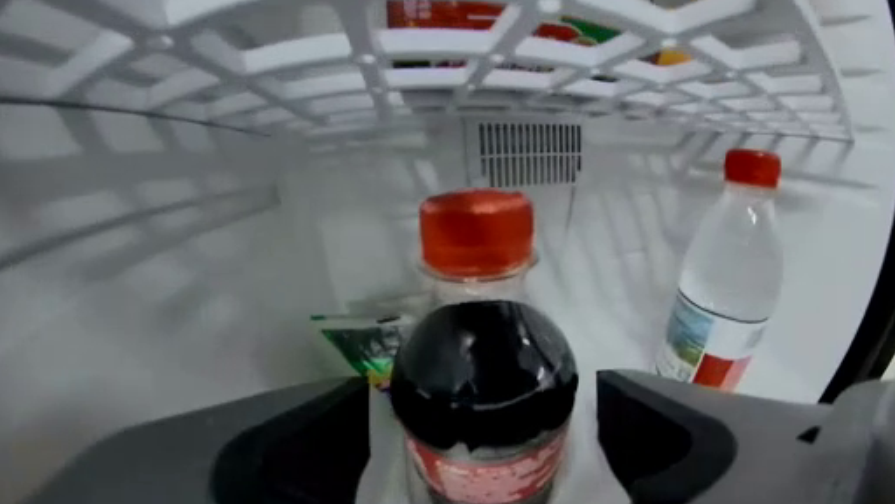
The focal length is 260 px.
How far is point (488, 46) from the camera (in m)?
0.063
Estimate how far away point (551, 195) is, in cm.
21.2
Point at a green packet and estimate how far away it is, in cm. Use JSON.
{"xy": [367, 342], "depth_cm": 13.8}
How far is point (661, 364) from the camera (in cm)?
15.7
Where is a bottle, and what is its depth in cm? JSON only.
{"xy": [485, 373], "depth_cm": 8.7}
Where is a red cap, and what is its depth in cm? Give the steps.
Position in the image: (472, 230)
Endpoints: (477, 189), (477, 275)
Apparent size = 275 - 189 = 86 px
Physical size ≈ 2.9 cm
Depth = focal length * physical size / apparent size = 260 * 2.9 / 86 = 8.8 cm
